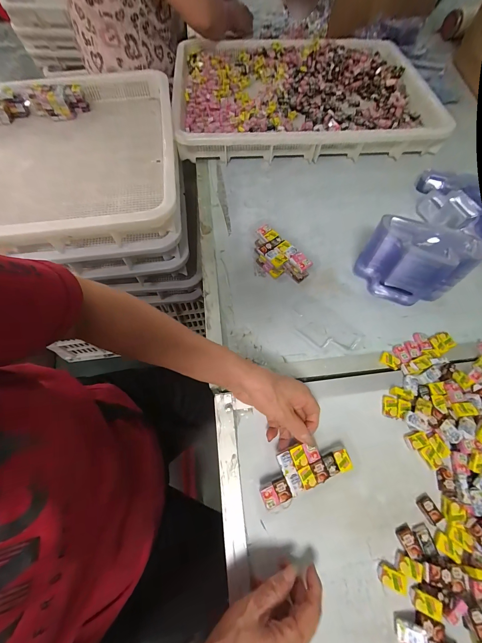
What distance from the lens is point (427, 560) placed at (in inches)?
11.43

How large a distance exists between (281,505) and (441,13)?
2.017 metres

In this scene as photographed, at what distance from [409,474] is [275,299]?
0.991 ft

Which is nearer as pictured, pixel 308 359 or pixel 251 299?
pixel 308 359

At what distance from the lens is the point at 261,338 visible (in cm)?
41.1

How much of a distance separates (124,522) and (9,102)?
0.887 m

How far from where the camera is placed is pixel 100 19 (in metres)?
0.648

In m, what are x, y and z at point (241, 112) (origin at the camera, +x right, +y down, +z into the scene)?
(0.002, -0.508, 0.634)

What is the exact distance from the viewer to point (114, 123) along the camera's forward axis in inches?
24.97

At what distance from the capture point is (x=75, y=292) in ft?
0.828

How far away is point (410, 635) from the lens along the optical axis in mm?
261

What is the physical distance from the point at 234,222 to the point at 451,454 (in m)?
0.518

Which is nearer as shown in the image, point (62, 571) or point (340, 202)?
point (62, 571)

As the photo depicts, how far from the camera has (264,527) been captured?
30.4 cm

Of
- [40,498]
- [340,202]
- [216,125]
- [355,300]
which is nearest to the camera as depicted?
[40,498]

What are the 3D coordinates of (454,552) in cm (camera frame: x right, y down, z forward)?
(24.1, 26.0, 29.4)

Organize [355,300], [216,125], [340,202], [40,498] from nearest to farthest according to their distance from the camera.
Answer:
[40,498] < [355,300] < [340,202] < [216,125]

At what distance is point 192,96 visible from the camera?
675mm

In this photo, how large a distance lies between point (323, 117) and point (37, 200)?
668mm

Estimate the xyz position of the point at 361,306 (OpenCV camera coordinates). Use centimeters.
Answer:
(20.2, -2.4, 43.6)

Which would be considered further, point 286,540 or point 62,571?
point 286,540

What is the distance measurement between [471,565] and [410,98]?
0.970 metres

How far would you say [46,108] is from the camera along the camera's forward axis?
0.597 metres
